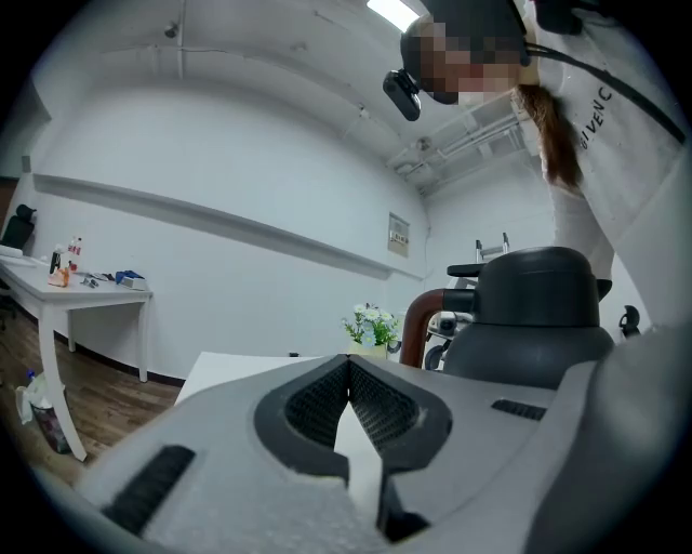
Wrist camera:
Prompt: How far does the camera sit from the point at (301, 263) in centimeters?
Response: 157 cm

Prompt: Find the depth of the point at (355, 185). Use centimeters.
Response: 192 cm

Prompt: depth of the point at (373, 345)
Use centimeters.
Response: 38 cm

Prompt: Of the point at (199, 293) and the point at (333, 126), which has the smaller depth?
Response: The point at (199, 293)

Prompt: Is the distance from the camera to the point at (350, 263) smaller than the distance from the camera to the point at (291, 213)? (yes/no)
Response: No

